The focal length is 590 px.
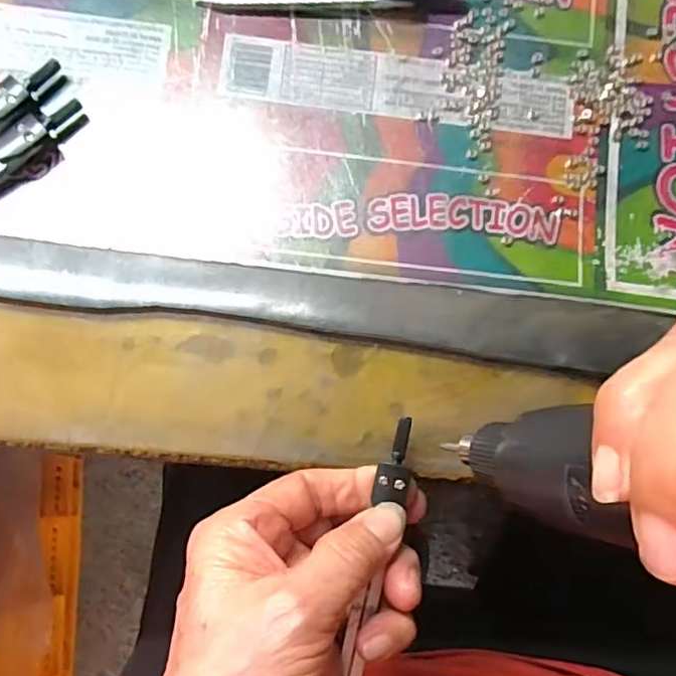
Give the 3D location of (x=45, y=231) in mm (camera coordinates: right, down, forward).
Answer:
(-121, -40, 252)

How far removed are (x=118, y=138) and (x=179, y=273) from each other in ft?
0.230

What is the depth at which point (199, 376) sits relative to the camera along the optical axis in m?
0.240

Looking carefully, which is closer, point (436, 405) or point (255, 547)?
point (255, 547)

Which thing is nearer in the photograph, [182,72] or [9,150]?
[9,150]

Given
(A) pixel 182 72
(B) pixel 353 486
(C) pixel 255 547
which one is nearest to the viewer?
(C) pixel 255 547

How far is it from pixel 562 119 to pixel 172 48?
6.84 inches

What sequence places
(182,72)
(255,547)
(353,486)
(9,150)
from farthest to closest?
(182,72) → (9,150) → (353,486) → (255,547)

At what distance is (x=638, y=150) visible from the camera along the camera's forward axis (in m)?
0.281

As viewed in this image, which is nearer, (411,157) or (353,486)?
(353,486)

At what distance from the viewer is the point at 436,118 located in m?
0.279

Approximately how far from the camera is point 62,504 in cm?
79.4

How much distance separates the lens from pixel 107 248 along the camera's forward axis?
251mm

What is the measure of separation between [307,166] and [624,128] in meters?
0.140

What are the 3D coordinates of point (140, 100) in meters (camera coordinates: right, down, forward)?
(-0.086, -0.098, 0.276)

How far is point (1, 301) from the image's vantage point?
239mm

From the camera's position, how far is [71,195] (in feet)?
0.853

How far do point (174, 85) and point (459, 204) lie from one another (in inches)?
5.28

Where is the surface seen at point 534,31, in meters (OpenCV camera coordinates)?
(0.087, -0.131, 0.295)

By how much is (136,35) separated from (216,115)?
0.165ft

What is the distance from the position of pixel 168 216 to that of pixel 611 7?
8.72 inches

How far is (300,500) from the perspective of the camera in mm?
216

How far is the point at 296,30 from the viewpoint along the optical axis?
0.288 metres
